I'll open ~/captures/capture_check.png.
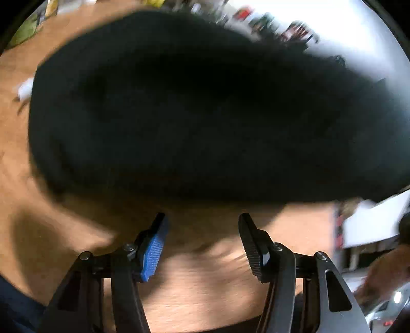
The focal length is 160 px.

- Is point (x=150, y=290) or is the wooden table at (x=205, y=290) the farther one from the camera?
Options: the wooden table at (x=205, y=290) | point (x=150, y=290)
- the wooden table at (x=205, y=290)
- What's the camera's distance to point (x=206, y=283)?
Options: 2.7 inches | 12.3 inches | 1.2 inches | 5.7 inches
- 5.7 inches
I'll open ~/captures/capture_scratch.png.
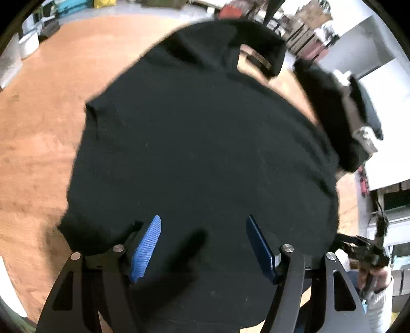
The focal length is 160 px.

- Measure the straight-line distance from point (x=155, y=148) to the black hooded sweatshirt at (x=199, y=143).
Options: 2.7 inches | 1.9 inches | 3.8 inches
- 1.9 inches
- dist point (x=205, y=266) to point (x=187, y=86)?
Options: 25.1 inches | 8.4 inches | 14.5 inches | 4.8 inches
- 8.4 inches
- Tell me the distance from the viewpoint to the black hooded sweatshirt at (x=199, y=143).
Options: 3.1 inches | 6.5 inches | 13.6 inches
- 6.5 inches
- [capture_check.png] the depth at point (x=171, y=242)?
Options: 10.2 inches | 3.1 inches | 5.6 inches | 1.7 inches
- 5.6 inches
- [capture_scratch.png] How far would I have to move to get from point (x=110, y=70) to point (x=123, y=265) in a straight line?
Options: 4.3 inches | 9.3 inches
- 9.3 inches
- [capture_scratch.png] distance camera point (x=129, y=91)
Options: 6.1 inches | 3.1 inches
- 6.1 inches
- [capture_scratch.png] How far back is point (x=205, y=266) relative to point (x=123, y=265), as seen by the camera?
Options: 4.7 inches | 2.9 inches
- 2.9 inches
